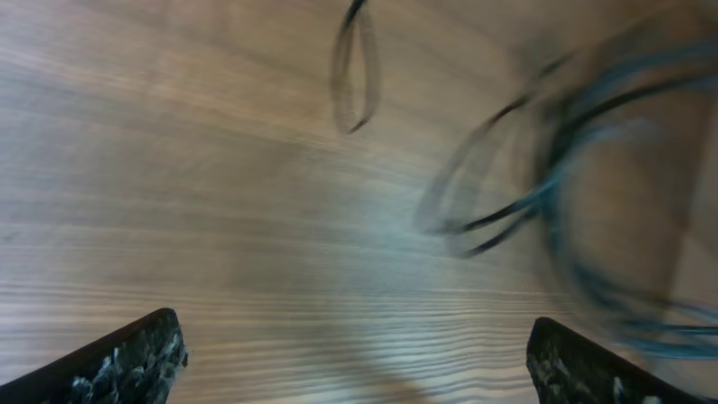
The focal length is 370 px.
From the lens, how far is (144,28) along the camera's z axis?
9.15 inches

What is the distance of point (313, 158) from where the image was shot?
0.997 feet

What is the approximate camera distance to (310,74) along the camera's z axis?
292 millimetres

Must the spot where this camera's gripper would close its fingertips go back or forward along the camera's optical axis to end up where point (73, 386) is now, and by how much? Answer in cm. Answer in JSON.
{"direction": "back", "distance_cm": 3.4}

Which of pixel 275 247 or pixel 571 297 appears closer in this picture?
pixel 275 247

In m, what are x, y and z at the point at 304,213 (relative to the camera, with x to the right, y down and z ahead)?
(-0.046, 0.009, 0.306)

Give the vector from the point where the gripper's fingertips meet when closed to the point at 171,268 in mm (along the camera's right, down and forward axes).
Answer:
(-134, 14, 164)

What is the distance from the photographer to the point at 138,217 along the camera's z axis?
0.245 metres

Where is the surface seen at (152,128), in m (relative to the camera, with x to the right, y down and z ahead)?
(-0.139, -0.050, 0.242)

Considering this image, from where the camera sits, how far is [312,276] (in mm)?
318

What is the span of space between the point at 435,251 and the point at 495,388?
0.770ft

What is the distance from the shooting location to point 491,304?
450 mm

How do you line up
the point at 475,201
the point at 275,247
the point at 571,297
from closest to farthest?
the point at 275,247 → the point at 475,201 → the point at 571,297

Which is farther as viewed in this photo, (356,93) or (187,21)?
(356,93)

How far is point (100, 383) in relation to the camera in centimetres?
6.7

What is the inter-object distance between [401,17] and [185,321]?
31.1 centimetres

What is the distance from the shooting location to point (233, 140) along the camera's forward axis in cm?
26.9

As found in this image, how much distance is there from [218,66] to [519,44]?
33.4 centimetres

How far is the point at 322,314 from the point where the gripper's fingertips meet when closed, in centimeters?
24.5

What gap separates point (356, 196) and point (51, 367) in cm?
27.4

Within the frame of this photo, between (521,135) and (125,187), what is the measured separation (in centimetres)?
40.5

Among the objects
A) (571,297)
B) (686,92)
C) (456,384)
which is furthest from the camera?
(686,92)

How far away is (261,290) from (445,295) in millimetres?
210

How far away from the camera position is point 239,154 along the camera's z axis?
10.75 inches

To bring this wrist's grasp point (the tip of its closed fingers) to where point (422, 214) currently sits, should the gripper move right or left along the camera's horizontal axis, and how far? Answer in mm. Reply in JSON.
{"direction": "right", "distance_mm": 65}

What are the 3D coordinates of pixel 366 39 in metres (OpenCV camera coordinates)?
(0.006, -0.141, 0.313)

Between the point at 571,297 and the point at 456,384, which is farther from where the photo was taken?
the point at 571,297
